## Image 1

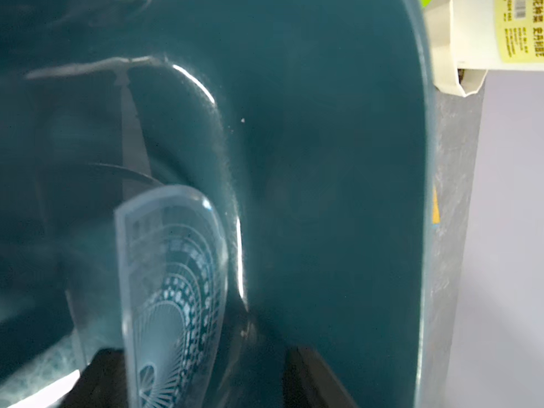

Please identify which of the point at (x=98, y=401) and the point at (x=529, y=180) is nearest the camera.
point at (x=98, y=401)

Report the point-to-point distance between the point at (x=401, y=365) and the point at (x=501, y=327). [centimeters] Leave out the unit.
49.2

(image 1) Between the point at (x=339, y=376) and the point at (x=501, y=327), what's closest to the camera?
point at (x=339, y=376)

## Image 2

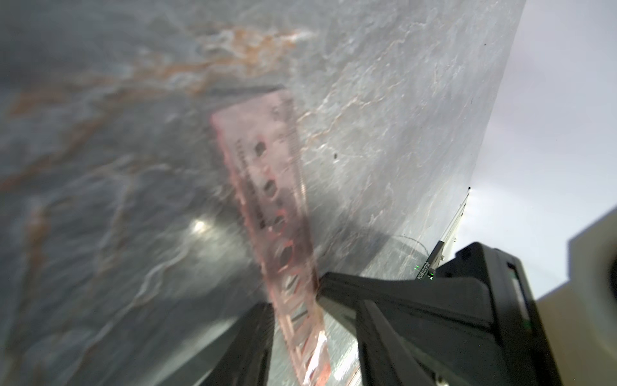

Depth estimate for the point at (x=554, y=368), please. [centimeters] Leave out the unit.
8.0

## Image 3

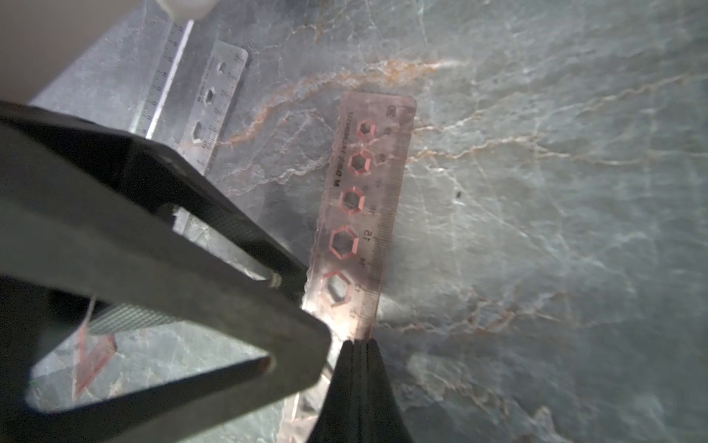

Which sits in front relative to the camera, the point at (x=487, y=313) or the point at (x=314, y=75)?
point at (x=487, y=313)

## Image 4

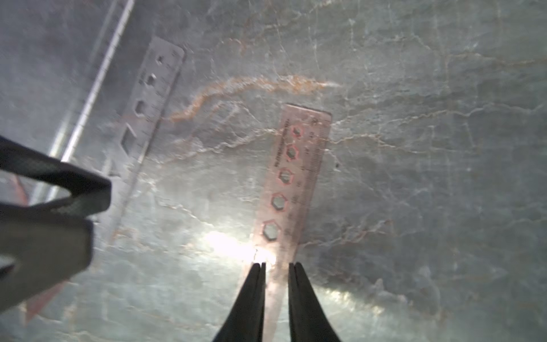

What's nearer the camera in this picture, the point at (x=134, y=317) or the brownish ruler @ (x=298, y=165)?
brownish ruler @ (x=298, y=165)

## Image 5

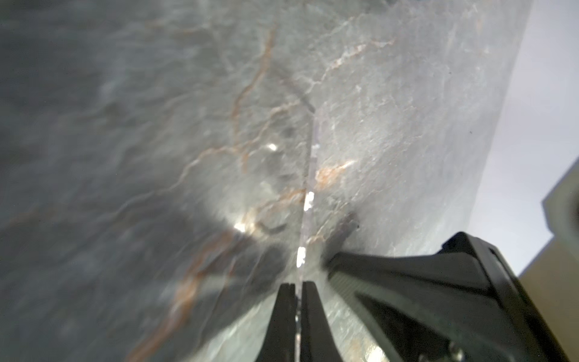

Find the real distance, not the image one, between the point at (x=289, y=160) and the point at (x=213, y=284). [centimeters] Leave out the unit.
5.4

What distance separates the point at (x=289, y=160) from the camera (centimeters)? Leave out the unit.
8.7

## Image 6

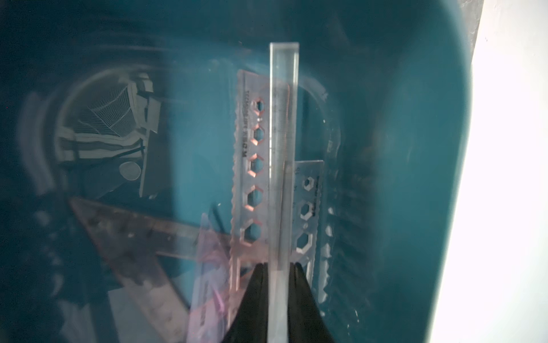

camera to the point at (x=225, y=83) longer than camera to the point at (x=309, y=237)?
No.

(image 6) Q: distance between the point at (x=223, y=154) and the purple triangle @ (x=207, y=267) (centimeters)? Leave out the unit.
5.5

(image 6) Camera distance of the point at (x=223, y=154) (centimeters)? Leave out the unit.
9.5

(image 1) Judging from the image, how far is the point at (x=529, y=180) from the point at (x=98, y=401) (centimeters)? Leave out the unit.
51.2

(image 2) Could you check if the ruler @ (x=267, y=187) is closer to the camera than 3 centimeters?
No.

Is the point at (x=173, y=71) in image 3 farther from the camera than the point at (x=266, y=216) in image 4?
Yes.

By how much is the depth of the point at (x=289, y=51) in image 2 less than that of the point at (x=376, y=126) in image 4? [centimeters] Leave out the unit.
4.6

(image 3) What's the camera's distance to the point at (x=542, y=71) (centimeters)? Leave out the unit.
8.2

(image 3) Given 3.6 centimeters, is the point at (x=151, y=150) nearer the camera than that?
No.

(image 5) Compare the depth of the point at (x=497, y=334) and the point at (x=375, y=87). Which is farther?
point at (x=375, y=87)

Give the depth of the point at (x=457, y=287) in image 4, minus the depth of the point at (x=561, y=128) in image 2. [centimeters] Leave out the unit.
-28.0

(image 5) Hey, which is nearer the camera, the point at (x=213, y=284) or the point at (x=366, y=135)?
point at (x=213, y=284)

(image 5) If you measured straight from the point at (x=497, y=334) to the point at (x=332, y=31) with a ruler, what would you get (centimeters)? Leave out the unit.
12.7

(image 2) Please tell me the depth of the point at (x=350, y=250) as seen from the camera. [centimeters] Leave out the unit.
14.1

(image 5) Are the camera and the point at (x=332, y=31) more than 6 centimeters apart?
Yes.

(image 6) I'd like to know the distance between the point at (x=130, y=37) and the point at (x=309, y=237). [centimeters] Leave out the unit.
12.4

